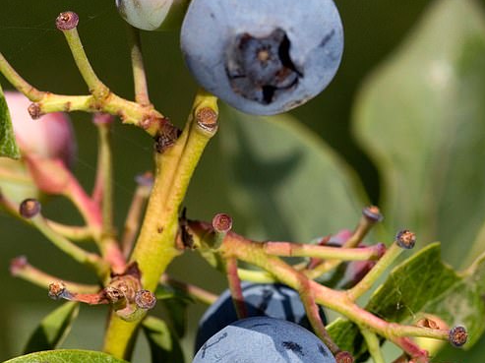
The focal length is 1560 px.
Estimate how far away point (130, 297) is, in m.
0.156
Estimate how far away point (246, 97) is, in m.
0.145
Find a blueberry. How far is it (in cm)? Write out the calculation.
Position in the image: (263, 36)
Edge pixels: (186, 17), (341, 56)
Span in pixels = √((341 - 186)² + (56 - 17)²) = 160 px
Real span ≈ 1.5 cm
Distance from the camera = focal length × real span / span in pixels = 1560 × 1.5 / 160 = 14.6 cm
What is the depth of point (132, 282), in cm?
15.7
